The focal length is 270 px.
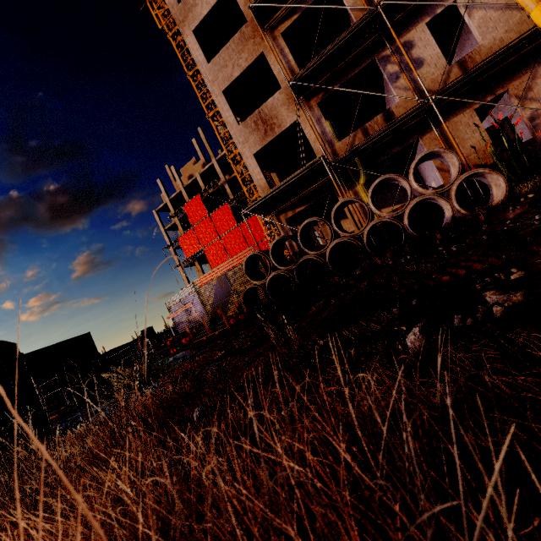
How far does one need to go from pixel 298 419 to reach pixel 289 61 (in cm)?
1626

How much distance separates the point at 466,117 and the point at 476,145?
3.85 ft

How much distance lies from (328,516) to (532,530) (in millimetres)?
375

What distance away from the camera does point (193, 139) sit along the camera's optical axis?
163ft

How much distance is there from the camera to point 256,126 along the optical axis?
14422 millimetres

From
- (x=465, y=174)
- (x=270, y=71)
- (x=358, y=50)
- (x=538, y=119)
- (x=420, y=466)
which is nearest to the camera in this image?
(x=420, y=466)

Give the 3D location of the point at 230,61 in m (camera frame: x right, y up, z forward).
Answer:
(-2.16, 11.25, 14.55)

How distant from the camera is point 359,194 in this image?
41.7 ft

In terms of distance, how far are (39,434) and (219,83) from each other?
1688 centimetres

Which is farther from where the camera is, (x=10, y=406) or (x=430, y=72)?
(x=430, y=72)

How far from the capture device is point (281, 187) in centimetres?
1130

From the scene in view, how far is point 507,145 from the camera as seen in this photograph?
9.55 metres

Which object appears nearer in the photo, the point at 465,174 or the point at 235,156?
the point at 465,174

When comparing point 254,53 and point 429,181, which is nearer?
point 254,53

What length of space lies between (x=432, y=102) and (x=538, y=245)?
9.79 m

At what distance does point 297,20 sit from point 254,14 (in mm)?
2163

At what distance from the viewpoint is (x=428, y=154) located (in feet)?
25.1

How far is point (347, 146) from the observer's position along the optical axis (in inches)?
498

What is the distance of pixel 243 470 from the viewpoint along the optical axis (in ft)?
3.23

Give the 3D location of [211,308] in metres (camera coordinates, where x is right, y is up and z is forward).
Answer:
(-2.88, -1.84, 13.26)

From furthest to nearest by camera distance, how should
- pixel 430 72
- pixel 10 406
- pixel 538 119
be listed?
pixel 430 72
pixel 538 119
pixel 10 406

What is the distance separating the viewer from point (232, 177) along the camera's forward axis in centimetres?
4306

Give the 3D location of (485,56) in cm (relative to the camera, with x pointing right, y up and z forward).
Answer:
(809, 806, 1017)
